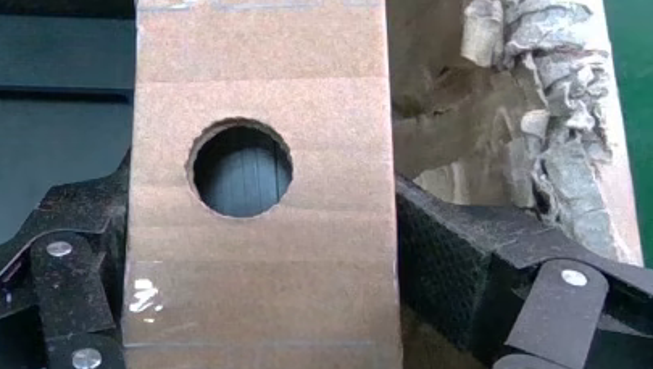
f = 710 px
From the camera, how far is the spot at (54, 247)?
approximately 110 millimeters
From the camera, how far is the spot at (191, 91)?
approximately 128 millimeters
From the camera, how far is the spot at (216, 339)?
approximately 122 millimeters
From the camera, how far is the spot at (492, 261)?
approximately 120 millimeters
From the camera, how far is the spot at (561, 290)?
approximately 109 millimeters
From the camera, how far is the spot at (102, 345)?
approximately 89 millimeters
